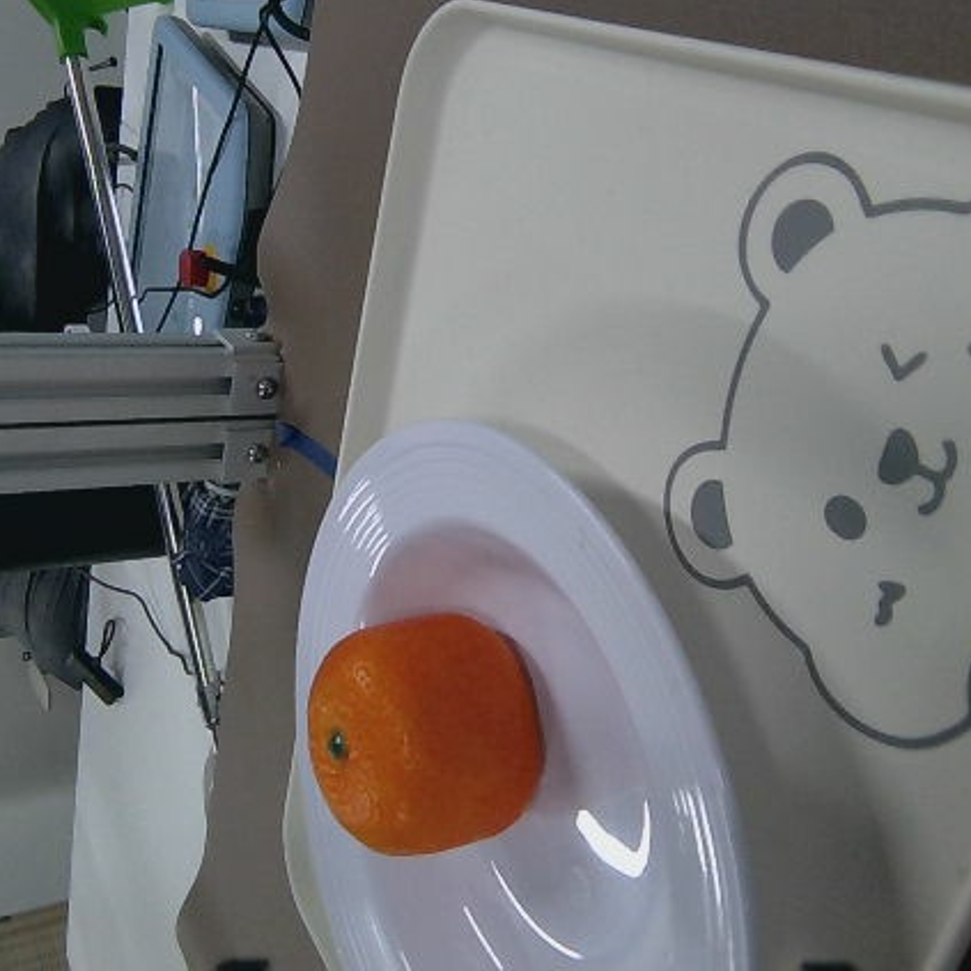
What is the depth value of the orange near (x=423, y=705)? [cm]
29.9 cm

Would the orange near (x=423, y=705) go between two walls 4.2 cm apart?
No

